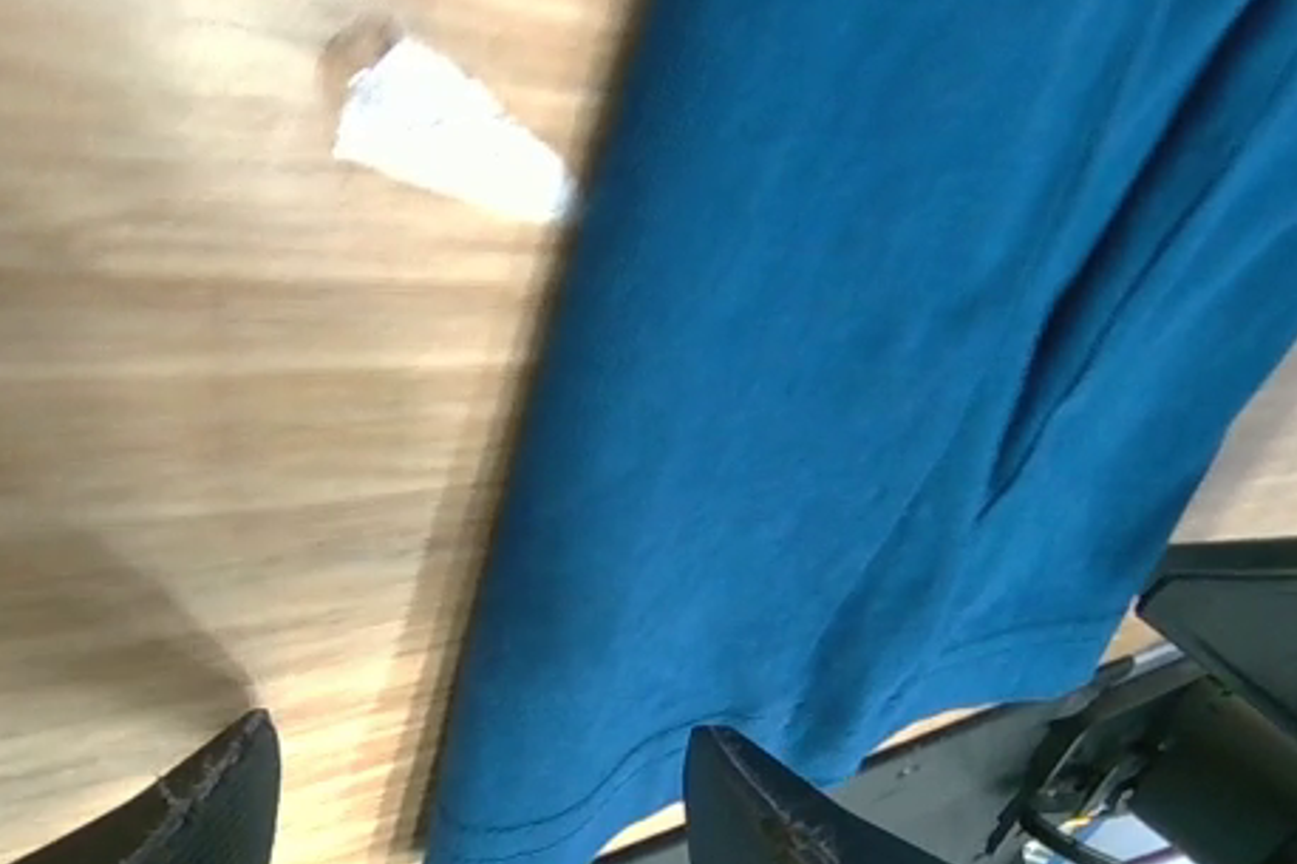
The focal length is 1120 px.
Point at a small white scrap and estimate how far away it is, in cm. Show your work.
Pixel: (448, 137)
Edge pixels: (440, 191), (481, 85)
Span in the image = √((481 − 440)² + (191 − 85)²) = 114 px
True span ≈ 1.1 cm
Depth = focal length × true span / span in the image = 1120 × 1.1 / 114 = 10.8 cm
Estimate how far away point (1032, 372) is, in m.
0.198
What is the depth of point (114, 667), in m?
0.131
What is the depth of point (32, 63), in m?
0.089
